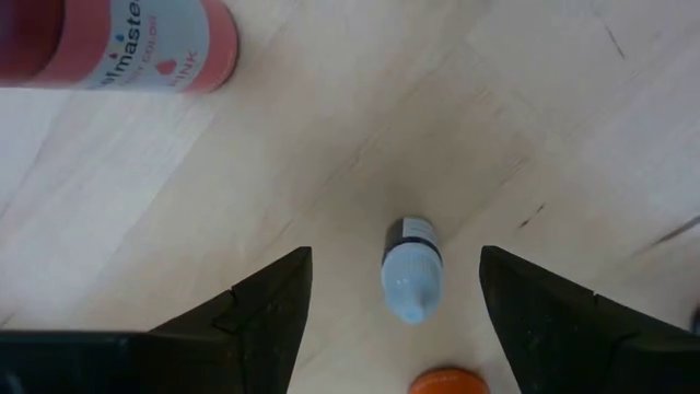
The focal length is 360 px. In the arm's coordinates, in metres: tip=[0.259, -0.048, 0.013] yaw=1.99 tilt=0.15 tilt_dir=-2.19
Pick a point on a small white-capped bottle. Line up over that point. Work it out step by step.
Small white-capped bottle: pixel (412, 268)
Spot straight below the gripper: (385, 262)
Gap right in the picture ≈ 0.007 m
Gap up in the picture ≈ 0.001 m
Picture right, in the arm's axes = (cos(yaw), sin(yaw)) = (cos(1.99), sin(1.99)) = (-0.407, 0.913)
Picture up, in the arm's axes = (-sin(yaw), cos(yaw)) = (-0.913, -0.407)
Move = gap right × picture right + gap up × picture up = 0.007 × (-0.407, 0.913) + 0.001 × (-0.913, -0.407) = (-0.004, 0.006) m
Target = tip + move = (0.259, -0.048) + (-0.004, 0.006) = (0.255, -0.042) m
Distance to move = √((-0.004)² + 0.006²) = 0.007 m
Lined up before moving (within 0.02 m)? 0.007 < 0.02, so yes
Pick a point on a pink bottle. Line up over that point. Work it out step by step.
Pink bottle: pixel (120, 44)
Spot straight below the gripper: (385, 262)
Gap right in the picture ≈ -0.056 m
Gap up in the picture ≈ 0.059 m
Picture right, in the arm's axes = (cos(yaw), sin(yaw)) = (cos(1.99), sin(1.99)) = (-0.407, 0.913)
Picture up, in the arm's axes = (-sin(yaw), cos(yaw)) = (-0.913, -0.407)
Move = gap right × picture right + gap up × picture up = -0.056 × (-0.407, 0.913) + 0.059 × (-0.913, -0.407) = (-0.031, -0.075) m
Target = tip + move = (0.259, -0.048) + (-0.031, -0.075) = (0.228, -0.123) m
Distance to move = √((-0.031)² + (-0.075)²) = 0.081 m
Lined up before moving (within 0.02 m)? 0.081 ≥ 0.02, so no
